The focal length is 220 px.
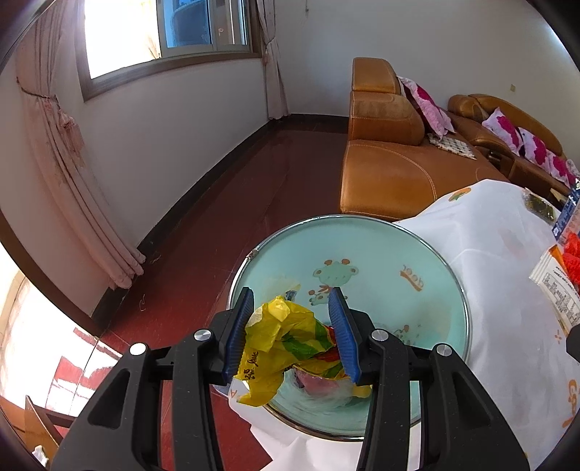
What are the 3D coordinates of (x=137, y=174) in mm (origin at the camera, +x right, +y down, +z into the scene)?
(-728, -304, 853)

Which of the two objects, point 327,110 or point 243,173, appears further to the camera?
point 327,110

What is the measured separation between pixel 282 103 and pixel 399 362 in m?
2.536

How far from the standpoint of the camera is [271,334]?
0.297 ft

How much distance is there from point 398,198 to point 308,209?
61.2cm

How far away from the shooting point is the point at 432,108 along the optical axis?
3.318 feet

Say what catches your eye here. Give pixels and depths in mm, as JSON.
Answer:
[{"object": "yellow bag", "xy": [279, 337], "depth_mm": 94}, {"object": "basin", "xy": [381, 261], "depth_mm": 261}]

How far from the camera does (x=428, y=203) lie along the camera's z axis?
2.264ft

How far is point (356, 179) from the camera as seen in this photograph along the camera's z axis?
774mm

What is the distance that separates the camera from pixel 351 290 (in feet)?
1.041

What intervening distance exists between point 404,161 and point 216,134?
49.12 inches

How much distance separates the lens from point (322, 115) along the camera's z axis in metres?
2.258

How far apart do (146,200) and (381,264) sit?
43.41 inches

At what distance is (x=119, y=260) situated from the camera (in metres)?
0.687

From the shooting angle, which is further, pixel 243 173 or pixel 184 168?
pixel 243 173

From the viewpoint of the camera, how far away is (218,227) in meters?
1.175

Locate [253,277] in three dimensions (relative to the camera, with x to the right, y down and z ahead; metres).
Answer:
(-0.035, 0.037, 0.208)

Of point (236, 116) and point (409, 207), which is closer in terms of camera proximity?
point (409, 207)
